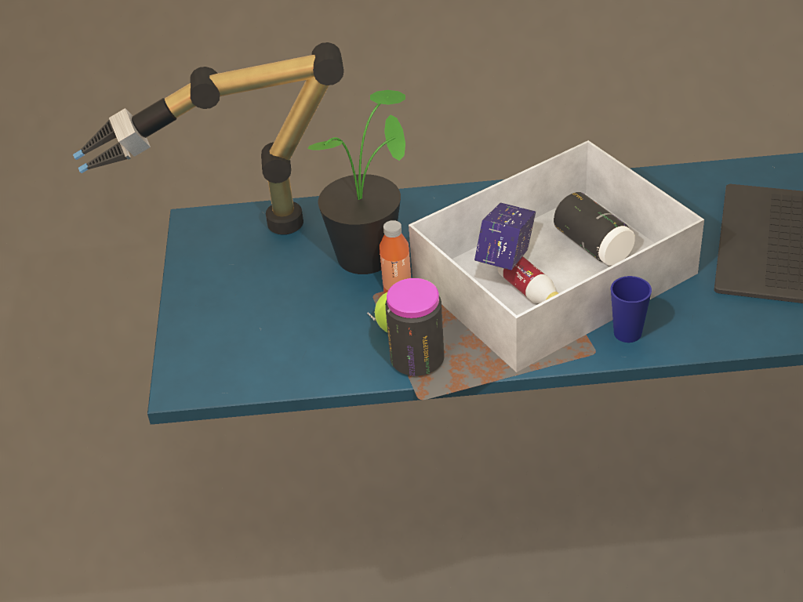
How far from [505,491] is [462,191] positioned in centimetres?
72.3

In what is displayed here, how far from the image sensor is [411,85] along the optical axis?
404.6cm

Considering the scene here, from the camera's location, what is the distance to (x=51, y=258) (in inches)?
138.01

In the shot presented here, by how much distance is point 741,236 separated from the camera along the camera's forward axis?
7.492 feet

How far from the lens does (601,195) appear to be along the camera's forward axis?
2.377 meters

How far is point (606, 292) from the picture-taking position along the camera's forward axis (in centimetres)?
210.5

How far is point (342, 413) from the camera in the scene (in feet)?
9.847

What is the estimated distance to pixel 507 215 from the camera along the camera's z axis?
85.51 inches

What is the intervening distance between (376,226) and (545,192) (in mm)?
351

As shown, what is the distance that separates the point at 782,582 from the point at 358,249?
3.683ft

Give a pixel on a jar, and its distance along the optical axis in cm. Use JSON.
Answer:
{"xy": [594, 228], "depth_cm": 222.8}

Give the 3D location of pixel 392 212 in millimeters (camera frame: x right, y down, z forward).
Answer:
(-16, -152, 2205)

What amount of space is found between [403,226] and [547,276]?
304 mm

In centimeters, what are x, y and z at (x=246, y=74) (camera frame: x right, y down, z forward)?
(-26.7, -39.2, 220.3)

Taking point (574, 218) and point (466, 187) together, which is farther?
point (466, 187)

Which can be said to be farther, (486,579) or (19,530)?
(19,530)

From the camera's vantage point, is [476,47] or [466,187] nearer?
[466,187]

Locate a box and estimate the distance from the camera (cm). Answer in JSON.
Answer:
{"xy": [504, 236], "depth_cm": 212.0}

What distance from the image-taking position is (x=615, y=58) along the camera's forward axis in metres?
4.092
